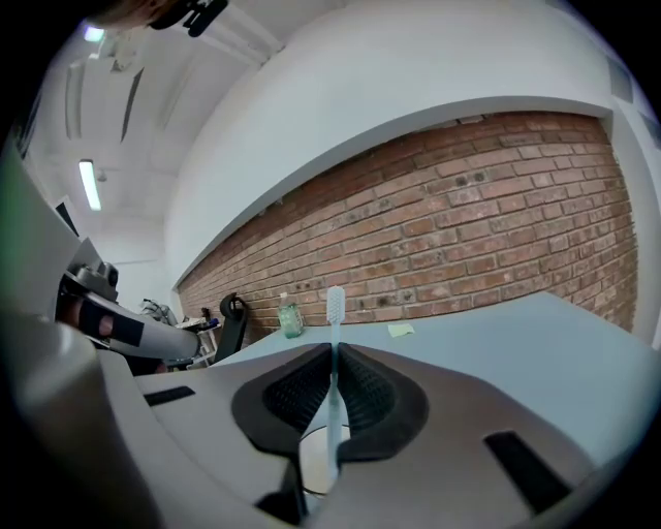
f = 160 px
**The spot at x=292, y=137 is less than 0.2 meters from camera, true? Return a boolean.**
false

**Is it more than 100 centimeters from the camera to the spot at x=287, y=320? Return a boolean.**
false

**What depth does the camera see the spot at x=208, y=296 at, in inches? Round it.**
60 inches

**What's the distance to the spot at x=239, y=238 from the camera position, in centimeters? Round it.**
106 centimeters

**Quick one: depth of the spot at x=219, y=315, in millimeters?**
1414 millimeters

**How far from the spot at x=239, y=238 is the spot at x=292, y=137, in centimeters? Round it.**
80 centimeters

